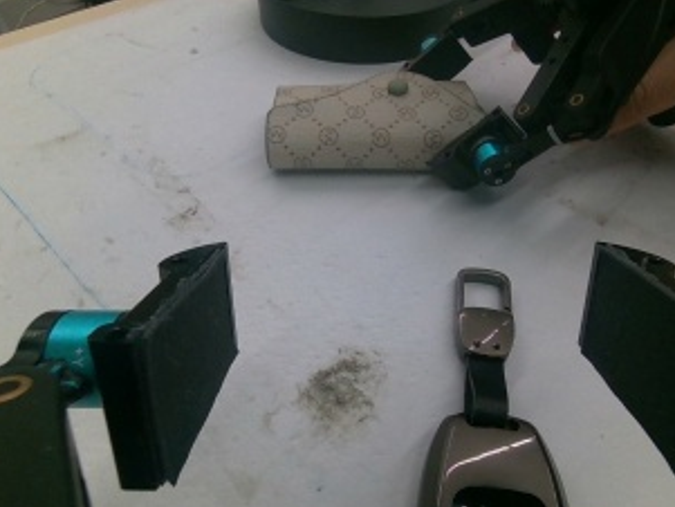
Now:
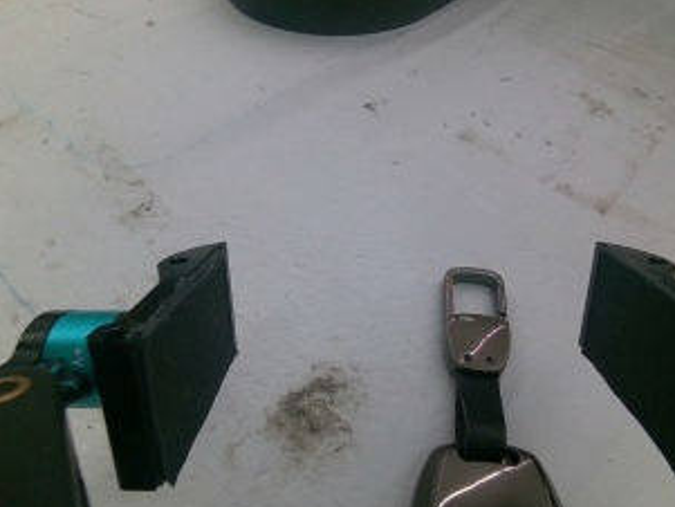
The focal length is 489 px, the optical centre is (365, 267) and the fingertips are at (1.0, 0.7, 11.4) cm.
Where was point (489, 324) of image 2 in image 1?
[496, 316]
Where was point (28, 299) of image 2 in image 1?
[92, 288]
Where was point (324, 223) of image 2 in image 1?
[349, 228]
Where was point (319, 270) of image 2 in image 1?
[345, 268]
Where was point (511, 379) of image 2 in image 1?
[515, 364]
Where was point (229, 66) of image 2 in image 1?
[264, 89]
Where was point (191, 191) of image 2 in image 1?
[232, 199]
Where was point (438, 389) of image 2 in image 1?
[450, 371]
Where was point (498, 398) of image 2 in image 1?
[503, 379]
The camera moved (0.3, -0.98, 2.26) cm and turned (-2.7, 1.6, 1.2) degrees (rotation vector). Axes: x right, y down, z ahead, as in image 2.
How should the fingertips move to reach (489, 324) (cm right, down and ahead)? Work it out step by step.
Match in image 1: (496, 316)
Lens distortion: small
Corrected for the turn = (496, 316) rotated by (2.7, -1.6, -1.2) degrees = (482, 290)
Parallax in y = 290 - 324 = -34 px
Pixels from centre = 290 - 267 = 23 px
Depth = (focal length * move down - pixels from centre * move ahead) / parallax = (489 * (-0.98) - 23 * 2.26) / (-34) = (-479.22 - 51.98) / (-34) = -531.2 / (-34) = 15.6 cm
Right of the camera = (x - centre x) * depth / focal length = (489 - 365) * 15.6 / 489 = 4.0 cm
Down from the camera = (y - centre y) * depth / focal length = (324 - 267) * 15.6 / 489 = 1.8 cm
Offset = (right, down, depth) - fingertips = (4.0, 1.8, 15.6) - (1.0, 0.7, 11.4) = (3.0, 1.1, 4.2) cm
Would closing now pinch that exact spot? no
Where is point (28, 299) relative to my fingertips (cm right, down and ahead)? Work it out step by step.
Match in image 1: (92, 288)
Lens distortion: small
Corrected for the turn = (92, 288) rotated by (2.7, -1.6, -1.2) degrees = (74, 271)
Parallax in x = 74 - 28 = 46 px
Pixels from centre = 74 - 365 = -291 px
Depth = (focal length * move right - pixels from centre * move ahead) / parallax = (489 * 0.3 - (-291) * 2.26) / 46 = (146.7 - (-657.66)) / 46 = 804.36 / 46 = 17.5 cm
Right of the camera ≈ -12.2 cm
Down from the camera ≈ 1.2 cm
Offset = (right, down, depth) - fingertips = (-12.2, 1.2, 17.5) - (1.0, 0.7, 11.4) = (-13.2, 0.5, 6.1) cm
Would closing now pinch that exact spot? no
